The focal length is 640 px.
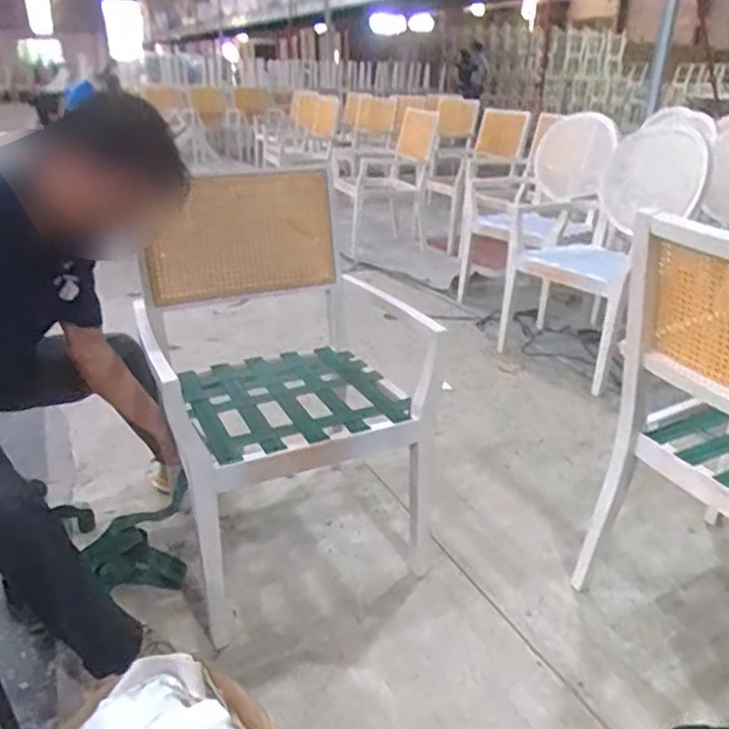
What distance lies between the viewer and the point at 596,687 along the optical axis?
1.260 metres

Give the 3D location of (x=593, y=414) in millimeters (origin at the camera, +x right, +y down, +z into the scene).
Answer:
(812, 178, 2257)

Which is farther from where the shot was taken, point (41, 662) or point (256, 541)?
point (256, 541)

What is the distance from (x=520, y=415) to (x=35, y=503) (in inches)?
63.13

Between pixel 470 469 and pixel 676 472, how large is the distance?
0.748 metres

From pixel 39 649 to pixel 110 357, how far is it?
620mm

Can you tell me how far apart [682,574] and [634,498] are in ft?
1.025

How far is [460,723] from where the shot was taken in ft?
3.848

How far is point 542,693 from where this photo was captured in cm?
123.7

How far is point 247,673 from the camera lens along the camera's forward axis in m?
1.309

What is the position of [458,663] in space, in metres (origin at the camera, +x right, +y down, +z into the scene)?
(0.190, 0.606, 1.290)

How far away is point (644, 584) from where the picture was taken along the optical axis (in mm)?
1524

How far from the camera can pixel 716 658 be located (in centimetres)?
134.3

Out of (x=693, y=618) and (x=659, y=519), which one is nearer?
(x=693, y=618)

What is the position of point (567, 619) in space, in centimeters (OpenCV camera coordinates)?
(44.7, 56.4, 140.5)

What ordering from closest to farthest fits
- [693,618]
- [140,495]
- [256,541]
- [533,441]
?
[693,618]
[256,541]
[140,495]
[533,441]

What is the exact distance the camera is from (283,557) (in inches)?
62.37

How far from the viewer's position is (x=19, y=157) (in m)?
0.988

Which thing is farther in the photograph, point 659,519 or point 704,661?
point 659,519

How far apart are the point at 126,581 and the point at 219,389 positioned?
1.636ft

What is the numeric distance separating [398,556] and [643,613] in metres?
0.571

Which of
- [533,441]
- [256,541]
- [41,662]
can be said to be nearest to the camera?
[41,662]

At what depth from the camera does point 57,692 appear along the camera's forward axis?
4.103ft
